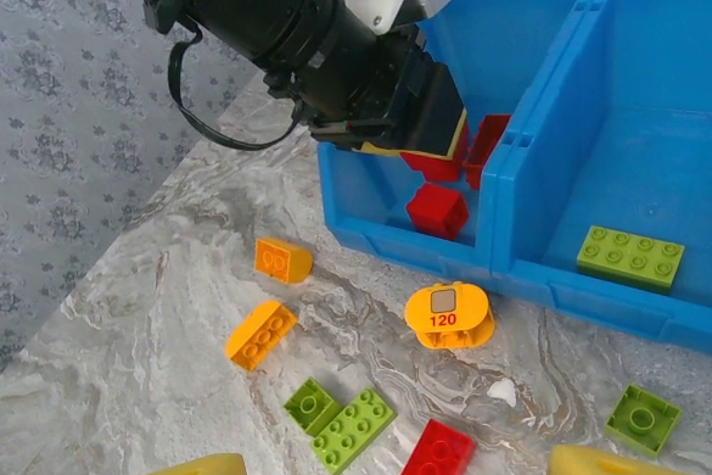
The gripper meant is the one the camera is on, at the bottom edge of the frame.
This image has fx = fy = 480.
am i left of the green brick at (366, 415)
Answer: Nope
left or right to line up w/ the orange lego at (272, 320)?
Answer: Left, I think.
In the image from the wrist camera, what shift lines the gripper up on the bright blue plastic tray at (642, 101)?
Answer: Adjust 9 in to the right and 2 in up.
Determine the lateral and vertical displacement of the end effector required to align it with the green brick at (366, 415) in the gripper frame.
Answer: Aligning the claw with the green brick at (366, 415) in the gripper's frame takes 1 in to the left and 6 in down.
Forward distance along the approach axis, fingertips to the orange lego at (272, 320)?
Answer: Still 12 in.
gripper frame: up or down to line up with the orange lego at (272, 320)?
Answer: For pointing at the orange lego at (272, 320), the required vertical shift in the tool frame is down.
